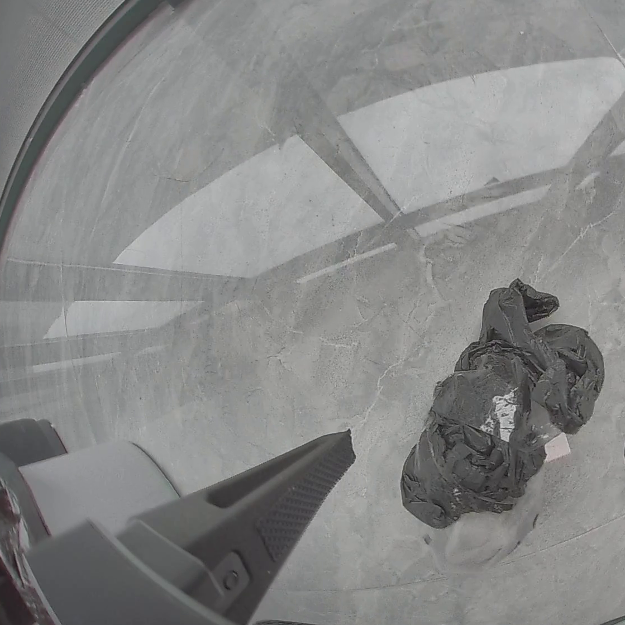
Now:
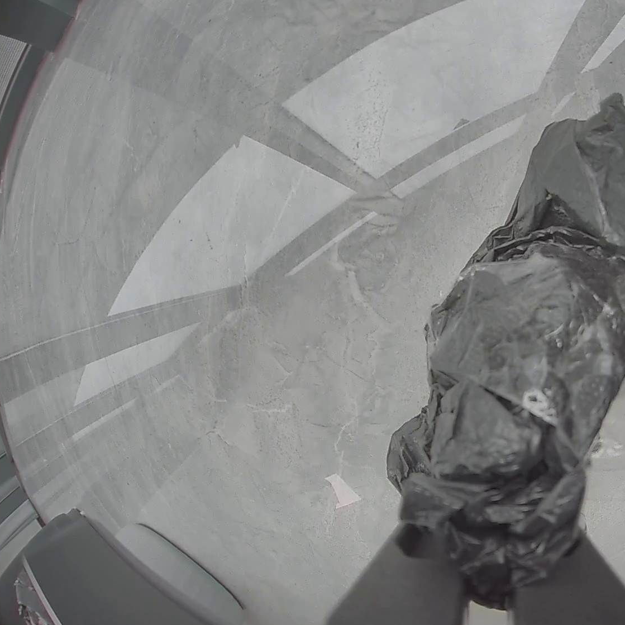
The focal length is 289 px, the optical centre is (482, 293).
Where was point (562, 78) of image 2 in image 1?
[575, 179]
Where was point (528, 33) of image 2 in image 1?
[560, 147]
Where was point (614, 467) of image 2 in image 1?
[573, 445]
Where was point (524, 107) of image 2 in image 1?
[549, 192]
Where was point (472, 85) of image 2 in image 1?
[522, 173]
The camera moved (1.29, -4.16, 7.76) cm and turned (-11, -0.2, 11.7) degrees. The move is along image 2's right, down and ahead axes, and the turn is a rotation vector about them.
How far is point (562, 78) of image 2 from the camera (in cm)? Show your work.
Match in image 1: (575, 179)
Lens distortion: too large to triangulate
Depth by eye ≈ 11.3 cm
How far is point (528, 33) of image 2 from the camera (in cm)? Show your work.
Match in image 1: (560, 147)
Lens distortion: too large to triangulate
Depth by eye ≈ 10.8 cm
